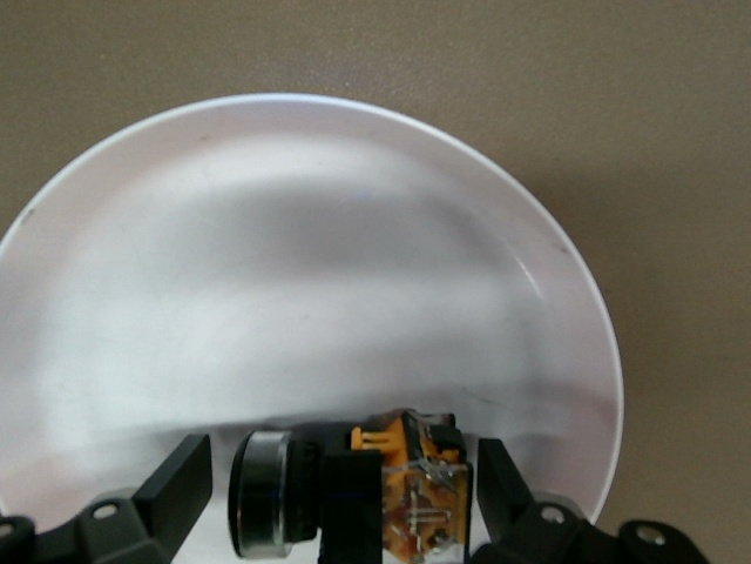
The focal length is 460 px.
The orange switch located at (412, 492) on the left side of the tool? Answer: no
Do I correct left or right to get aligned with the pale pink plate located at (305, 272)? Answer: left
